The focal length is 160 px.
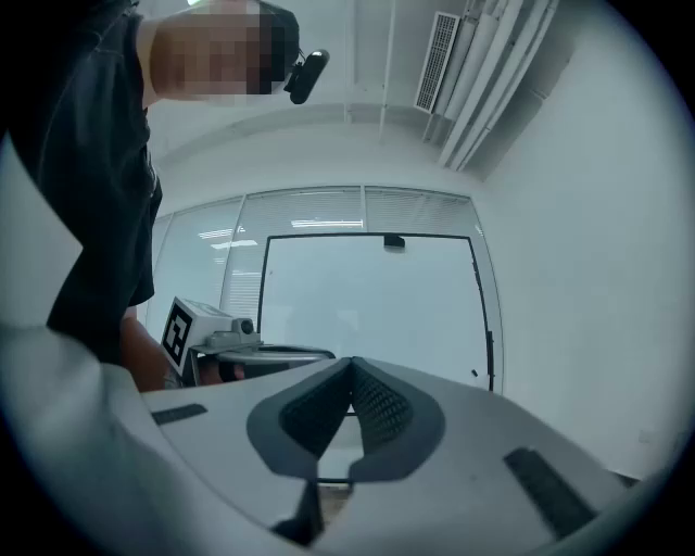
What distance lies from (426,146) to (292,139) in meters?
1.65

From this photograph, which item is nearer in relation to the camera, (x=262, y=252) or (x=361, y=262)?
(x=361, y=262)

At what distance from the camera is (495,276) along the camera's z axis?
1172mm

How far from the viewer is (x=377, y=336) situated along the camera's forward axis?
0.76m

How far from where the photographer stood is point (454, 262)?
2.847 feet

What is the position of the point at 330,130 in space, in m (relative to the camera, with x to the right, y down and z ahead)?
(-0.231, -1.838, 1.638)

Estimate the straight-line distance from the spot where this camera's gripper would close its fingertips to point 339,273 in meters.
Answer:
0.74

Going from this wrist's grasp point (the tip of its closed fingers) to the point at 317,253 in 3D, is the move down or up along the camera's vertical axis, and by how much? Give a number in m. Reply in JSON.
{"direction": "up", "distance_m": 0.184}

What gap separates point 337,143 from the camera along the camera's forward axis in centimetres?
155.2

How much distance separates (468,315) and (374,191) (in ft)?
4.06

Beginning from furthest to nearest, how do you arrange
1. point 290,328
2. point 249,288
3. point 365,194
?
point 365,194, point 249,288, point 290,328

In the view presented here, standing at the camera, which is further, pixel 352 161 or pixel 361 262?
pixel 352 161

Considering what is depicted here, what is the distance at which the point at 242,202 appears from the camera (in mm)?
1338

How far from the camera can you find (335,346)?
0.75 m

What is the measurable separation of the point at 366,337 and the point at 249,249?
1142 millimetres

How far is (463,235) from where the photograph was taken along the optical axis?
129.5 cm

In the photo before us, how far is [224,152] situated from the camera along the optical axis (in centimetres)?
160.7

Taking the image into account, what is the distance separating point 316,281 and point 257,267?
64.9 centimetres

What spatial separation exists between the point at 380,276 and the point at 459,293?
470 mm

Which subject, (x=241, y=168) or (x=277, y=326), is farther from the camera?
(x=241, y=168)

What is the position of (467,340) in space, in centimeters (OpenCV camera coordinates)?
(64.7, 34.3, 75.2)

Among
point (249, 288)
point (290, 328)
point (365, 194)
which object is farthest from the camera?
point (365, 194)

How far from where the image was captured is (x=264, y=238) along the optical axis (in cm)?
124.5

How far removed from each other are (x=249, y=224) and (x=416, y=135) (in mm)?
2281

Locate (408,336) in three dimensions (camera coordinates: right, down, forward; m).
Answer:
(0.296, 0.290, 0.763)

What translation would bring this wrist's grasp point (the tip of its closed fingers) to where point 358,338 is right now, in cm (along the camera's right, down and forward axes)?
(5.4, 23.8, 65.3)

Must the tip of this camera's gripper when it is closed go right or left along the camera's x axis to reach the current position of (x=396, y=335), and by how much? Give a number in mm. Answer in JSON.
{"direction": "right", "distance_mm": 241}
